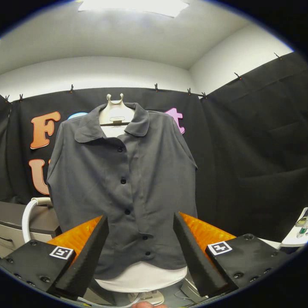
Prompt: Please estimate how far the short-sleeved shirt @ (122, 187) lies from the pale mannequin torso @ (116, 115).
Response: 10.9 inches

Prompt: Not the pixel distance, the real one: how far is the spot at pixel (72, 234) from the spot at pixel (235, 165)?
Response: 52.3 inches

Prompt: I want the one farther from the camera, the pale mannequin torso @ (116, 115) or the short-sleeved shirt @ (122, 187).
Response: the pale mannequin torso

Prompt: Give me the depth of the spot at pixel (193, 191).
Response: 15.0 inches

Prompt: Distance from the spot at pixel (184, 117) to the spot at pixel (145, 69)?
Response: 52.4 inches

